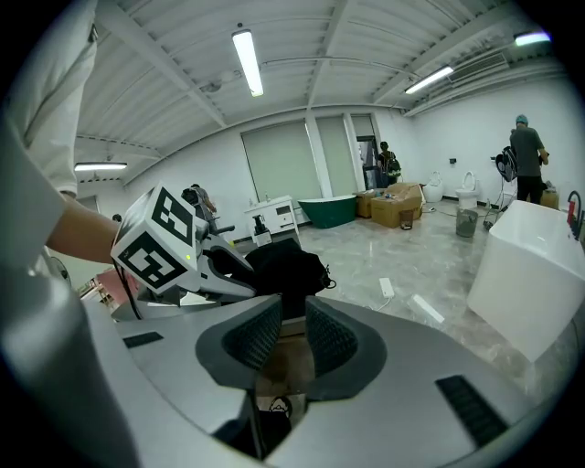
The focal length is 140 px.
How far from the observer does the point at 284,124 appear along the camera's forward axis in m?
2.872

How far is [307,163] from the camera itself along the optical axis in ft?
10.386

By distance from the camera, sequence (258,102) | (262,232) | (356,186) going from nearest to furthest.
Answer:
(262,232) → (258,102) → (356,186)

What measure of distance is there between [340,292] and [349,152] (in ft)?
10.980

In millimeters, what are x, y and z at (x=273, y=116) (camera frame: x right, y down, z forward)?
(-473, -2617, 2707)

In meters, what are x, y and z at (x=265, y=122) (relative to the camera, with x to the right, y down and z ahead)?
(-0.666, -2.491, 2.744)

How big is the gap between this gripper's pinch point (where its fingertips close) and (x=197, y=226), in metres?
0.136

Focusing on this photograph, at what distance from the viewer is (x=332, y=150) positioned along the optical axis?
3090 mm

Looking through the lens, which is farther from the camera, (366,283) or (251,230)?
(251,230)

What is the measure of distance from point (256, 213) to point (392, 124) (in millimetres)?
4263

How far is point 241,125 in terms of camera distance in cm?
270.8

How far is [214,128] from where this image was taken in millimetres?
2454

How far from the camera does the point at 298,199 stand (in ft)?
11.038

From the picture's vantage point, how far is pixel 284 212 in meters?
2.803

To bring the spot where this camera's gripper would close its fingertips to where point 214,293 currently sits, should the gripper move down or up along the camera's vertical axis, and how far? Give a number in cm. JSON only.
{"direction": "down", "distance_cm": 3.2}

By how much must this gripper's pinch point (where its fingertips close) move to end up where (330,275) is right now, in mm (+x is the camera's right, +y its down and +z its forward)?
(404, 463, 1333)

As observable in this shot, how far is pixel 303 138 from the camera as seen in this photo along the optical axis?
299.8 centimetres

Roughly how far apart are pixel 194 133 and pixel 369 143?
4443 mm

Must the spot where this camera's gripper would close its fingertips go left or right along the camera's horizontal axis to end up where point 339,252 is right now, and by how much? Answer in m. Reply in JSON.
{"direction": "right", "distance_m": 0.634}

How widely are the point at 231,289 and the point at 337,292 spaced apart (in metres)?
1.231

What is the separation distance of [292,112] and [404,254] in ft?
11.702

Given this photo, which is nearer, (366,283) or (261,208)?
(366,283)

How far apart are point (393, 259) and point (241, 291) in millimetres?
1714

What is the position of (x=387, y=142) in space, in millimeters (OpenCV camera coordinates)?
(2462, -2282, 2905)

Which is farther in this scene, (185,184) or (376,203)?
(185,184)

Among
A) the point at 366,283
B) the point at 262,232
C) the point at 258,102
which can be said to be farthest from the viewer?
the point at 258,102

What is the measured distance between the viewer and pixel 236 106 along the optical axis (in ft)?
7.001
